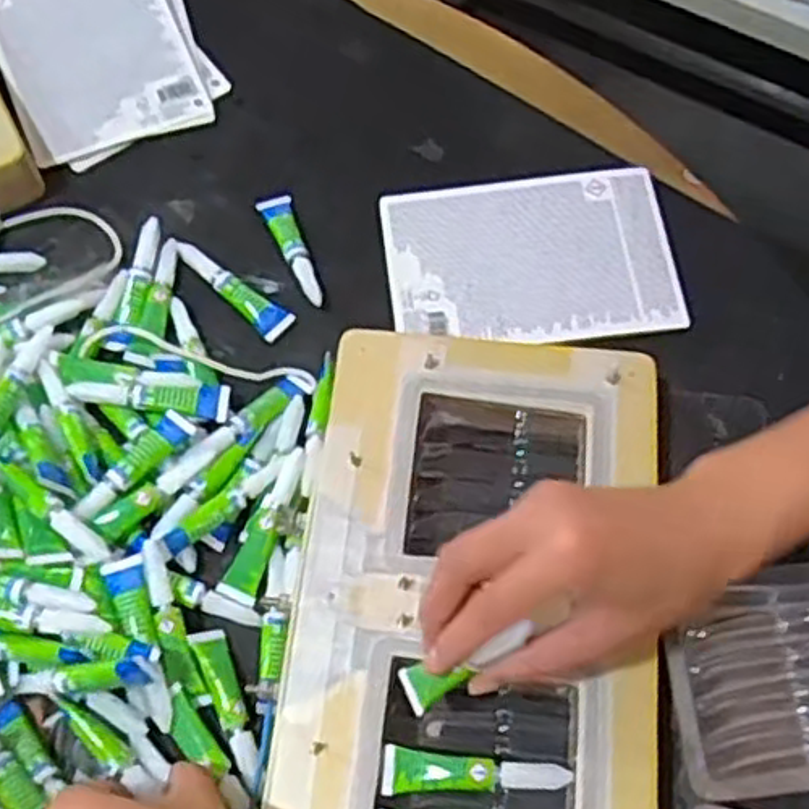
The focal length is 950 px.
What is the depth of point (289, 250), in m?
0.56
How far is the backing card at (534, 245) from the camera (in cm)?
56.6
